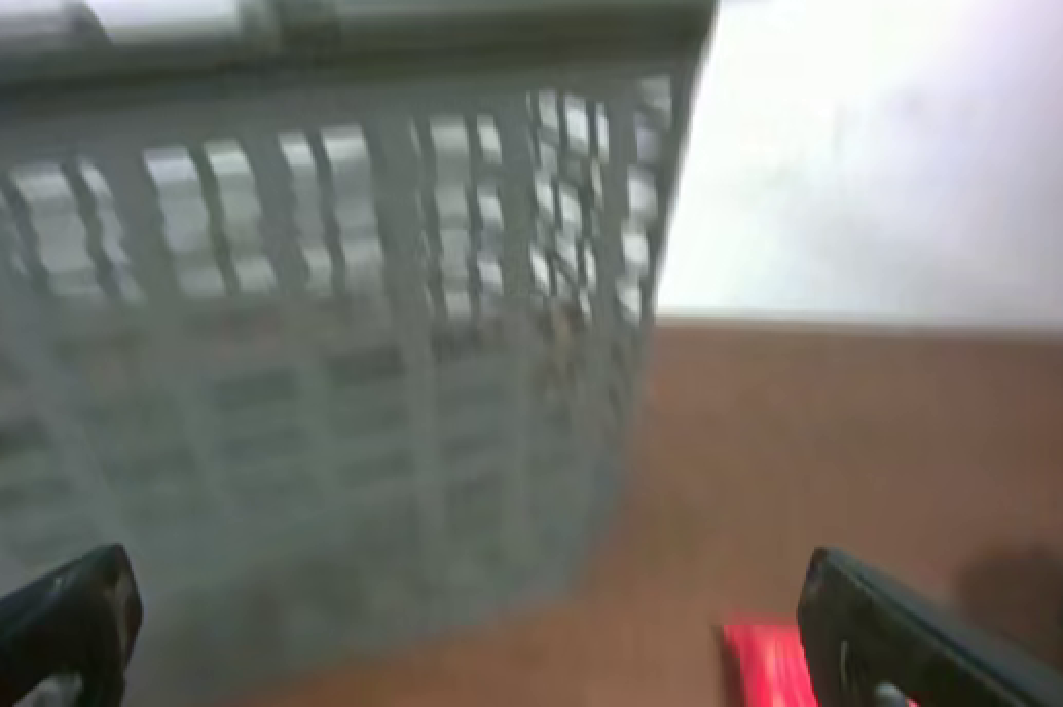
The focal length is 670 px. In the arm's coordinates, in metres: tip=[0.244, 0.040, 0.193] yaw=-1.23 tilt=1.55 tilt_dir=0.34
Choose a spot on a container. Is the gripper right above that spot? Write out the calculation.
Container: at (249, 319)
Going straight down, the gripper lands: below the picture
Gap right in the picture ≈ -0.065 m
Gap up in the picture ≈ 0.105 m
Picture right, in the arm's axes = (cos(yaw), sin(yaw)) = (cos(-1.23), sin(-1.23)) = (0.334, -0.942)
Picture up, in the arm's axes = (-sin(yaw), cos(yaw)) = (0.942, 0.334)
Move = gap right × picture right + gap up × picture up = -0.065 × (0.334, -0.942) + 0.105 × (0.942, 0.334) = (0.077, 0.096) m
New position = tip + move = (0.244, 0.040) + (0.077, 0.096) = (0.321, 0.136) m
Length of the move = √(0.077² + 0.096²) = 0.123 m
Lined up (within 0.02 m)? 0.123 ≥ 0.02, so no
